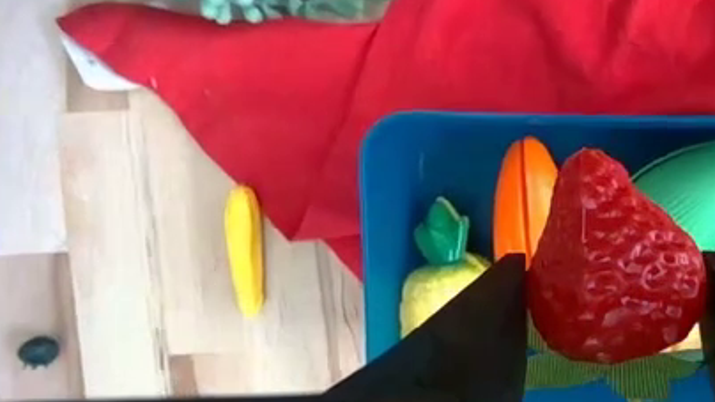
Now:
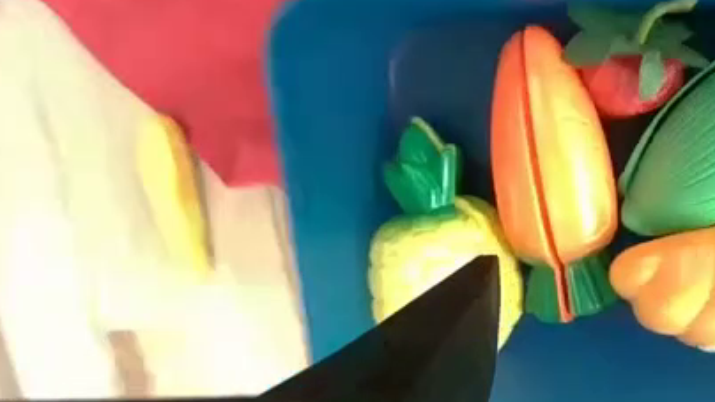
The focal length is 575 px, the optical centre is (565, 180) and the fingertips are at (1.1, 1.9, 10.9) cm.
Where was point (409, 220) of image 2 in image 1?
[435, 267]
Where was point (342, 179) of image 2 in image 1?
[391, 237]
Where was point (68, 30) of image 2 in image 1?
[176, 121]
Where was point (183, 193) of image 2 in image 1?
[252, 245]
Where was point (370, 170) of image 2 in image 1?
[405, 232]
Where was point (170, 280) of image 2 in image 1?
[229, 316]
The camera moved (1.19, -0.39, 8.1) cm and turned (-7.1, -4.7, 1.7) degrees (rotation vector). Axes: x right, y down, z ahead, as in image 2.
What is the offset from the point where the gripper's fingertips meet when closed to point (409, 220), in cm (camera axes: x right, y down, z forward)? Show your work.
In image 1: (435, 267)
Lens distortion: small
Corrected for the turn = (435, 267) rotated by (7.1, 4.7, -1.7) degrees = (487, 197)
Parallax in x = 487 - 409 = 78 px
Pixels from centre = 487 - 565 = -78 px
Depth = (focal length * move right - pixels from centre * move ahead) / parallax = (575 * 1.19 - (-78) * 8.1) / 78 = (684.25 - (-631.8)) / 78 = 1316.05 / 78 = 16.9 cm
Right of the camera = (x - centre x) * depth / focal length = (409 - 565) * 16.9 / 575 = -4.6 cm
Down from the camera = (y - centre y) * depth / focal length = (220 - 180) * 16.9 / 575 = 1.2 cm
Offset = (right, down, depth) - fingertips = (-4.6, 1.2, 16.9) - (1.1, 1.9, 10.9) = (-5.7, -0.7, 6.0) cm
Between the fingers? no
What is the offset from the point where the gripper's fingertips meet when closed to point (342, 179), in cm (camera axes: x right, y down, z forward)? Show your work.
In image 1: (391, 237)
Lens distortion: small
Corrected for the turn = (391, 237) rotated by (7.1, 4.7, -1.7) degrees = (443, 169)
Parallax in x = 443 - 342 = 101 px
Pixels from centre = 443 - 565 = -122 px
Depth = (focal length * move right - pixels from centre * move ahead) / parallax = (575 * 1.19 - (-122) * 8.1) / 101 = (684.25 - (-988.2)) / 101 = 1672.45 / 101 = 16.6 cm
Right of the camera = (x - centre x) * depth / focal length = (342 - 565) * 16.6 / 575 = -6.4 cm
Down from the camera = (y - centre y) * depth / focal length = (179 - 180) * 16.6 / 575 = 0.0 cm
Offset = (right, down, depth) - fingertips = (-6.4, 0.0, 16.6) - (1.1, 1.9, 10.9) = (-7.5, -1.9, 5.7) cm
Between the fingers? no
